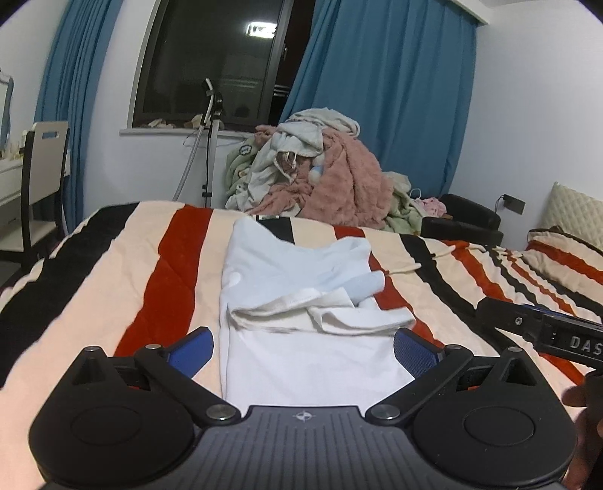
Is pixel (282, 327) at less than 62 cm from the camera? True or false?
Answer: true
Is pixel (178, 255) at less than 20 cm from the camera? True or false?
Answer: false
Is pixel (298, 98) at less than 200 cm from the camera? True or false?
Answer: true
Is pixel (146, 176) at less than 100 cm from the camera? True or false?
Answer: false
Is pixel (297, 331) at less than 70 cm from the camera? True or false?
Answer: true
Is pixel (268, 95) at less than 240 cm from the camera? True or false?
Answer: true
